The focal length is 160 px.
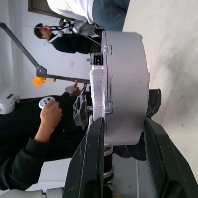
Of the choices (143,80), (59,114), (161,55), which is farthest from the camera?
(59,114)

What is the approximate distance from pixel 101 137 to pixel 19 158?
79.2cm

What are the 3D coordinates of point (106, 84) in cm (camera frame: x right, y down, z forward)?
(0.4, -0.8, 9.1)

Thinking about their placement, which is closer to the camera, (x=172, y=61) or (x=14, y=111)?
(x=172, y=61)

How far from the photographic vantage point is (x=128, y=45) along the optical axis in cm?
10.1

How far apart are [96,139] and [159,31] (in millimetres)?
335

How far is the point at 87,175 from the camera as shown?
0.205 ft

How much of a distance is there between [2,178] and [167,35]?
2.863 ft

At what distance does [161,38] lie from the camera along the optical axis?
1.076 ft

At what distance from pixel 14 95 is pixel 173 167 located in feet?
3.376

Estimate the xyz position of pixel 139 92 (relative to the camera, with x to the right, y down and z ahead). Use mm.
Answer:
(23, -4, 91)

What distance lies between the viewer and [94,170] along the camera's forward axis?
0.210 ft

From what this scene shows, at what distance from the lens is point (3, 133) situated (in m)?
0.856

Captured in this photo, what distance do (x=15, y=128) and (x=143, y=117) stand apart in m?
0.916

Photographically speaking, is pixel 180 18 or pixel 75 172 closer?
pixel 75 172

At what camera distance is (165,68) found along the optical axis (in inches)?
11.94

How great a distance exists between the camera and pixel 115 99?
0.303ft

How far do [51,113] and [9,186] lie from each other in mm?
371

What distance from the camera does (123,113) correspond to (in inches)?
3.73

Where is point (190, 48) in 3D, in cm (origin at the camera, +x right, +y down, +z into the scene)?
(14.0, -7.7, 24.3)

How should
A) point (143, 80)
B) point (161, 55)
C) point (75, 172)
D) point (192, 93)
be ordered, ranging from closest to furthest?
point (75, 172), point (143, 80), point (192, 93), point (161, 55)

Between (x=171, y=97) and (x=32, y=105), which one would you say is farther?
(x=32, y=105)

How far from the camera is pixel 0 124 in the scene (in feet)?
2.818
